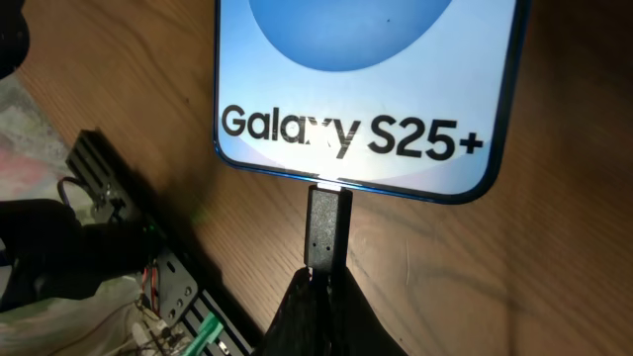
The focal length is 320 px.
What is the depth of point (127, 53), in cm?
44.8
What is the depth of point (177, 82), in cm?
40.6
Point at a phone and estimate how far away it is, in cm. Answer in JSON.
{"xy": [366, 83], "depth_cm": 7.9}
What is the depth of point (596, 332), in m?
0.225
